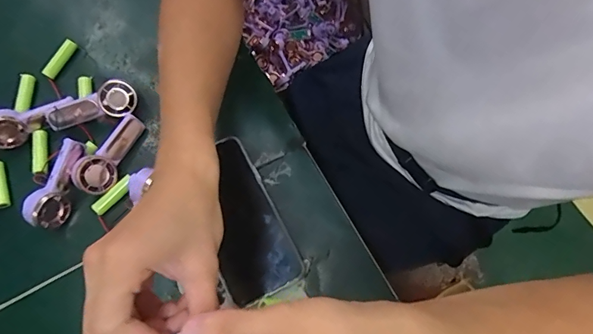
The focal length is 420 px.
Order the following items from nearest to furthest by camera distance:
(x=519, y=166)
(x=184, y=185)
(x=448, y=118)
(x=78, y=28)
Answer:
(x=184, y=185) < (x=519, y=166) < (x=448, y=118) < (x=78, y=28)

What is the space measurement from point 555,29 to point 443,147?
191 mm

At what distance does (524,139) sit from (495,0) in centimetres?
9.6

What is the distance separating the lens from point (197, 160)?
0.306 meters

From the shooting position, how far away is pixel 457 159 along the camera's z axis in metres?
0.395

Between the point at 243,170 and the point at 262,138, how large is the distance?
4.1 centimetres

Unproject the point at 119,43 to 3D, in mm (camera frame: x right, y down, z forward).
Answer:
(-214, -149, 510)

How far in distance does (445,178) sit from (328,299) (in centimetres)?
26.1

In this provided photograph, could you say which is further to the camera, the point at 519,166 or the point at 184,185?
the point at 519,166

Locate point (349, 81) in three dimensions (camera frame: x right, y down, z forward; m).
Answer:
(0.078, -0.125, 0.619)

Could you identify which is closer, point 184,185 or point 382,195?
point 184,185

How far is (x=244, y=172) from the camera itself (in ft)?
1.491

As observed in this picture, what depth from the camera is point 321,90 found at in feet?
2.043

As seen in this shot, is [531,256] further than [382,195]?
Yes

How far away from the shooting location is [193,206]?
0.279 meters

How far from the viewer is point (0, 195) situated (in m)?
0.456

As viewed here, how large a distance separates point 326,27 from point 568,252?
824 mm

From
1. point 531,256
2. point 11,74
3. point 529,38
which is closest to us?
point 529,38

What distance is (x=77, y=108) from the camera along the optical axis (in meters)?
0.450

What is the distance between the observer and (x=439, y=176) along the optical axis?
18.78 inches

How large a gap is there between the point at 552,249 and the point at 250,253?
0.935m

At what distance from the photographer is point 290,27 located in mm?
1110

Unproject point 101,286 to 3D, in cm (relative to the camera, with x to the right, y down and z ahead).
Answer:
(-10.8, 6.6, 23.4)
